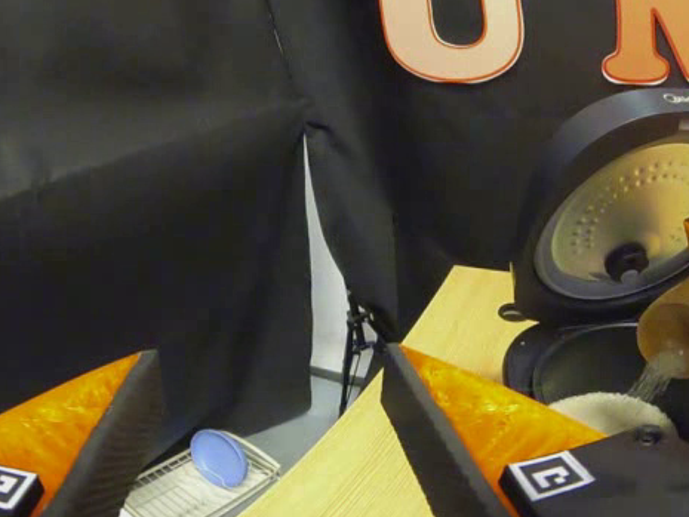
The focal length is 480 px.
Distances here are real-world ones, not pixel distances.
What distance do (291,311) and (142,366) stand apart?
1.100 meters

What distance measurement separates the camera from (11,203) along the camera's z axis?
47.9 cm

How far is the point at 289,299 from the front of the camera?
47.40 inches

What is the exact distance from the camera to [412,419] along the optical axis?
0.131 meters

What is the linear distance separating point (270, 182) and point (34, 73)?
55.8cm

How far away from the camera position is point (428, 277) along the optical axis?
119.5 cm

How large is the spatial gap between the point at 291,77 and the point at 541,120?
1.856ft

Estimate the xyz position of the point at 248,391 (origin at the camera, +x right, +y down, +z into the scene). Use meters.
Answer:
(-0.243, 0.423, 1.240)

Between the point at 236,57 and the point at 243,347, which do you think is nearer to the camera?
the point at 236,57

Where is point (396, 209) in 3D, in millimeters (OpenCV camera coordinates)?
(129, -133, 1161)

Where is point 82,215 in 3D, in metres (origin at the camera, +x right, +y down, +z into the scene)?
(-0.360, -0.055, 0.583)

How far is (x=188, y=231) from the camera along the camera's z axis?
79.2 centimetres

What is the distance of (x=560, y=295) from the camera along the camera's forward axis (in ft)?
1.356

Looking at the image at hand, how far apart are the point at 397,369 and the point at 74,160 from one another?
1.907ft

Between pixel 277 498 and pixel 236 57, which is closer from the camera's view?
pixel 277 498

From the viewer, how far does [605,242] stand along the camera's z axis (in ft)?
1.254

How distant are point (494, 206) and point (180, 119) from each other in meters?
0.634

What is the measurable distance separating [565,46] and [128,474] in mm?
859

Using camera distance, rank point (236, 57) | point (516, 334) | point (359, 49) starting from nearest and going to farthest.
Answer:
point (516, 334) < point (236, 57) < point (359, 49)

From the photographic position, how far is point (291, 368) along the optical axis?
132.1 cm

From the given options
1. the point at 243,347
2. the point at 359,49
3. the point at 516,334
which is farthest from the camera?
the point at 243,347

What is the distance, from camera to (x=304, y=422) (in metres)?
1.462

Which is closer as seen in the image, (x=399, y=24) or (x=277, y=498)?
(x=277, y=498)
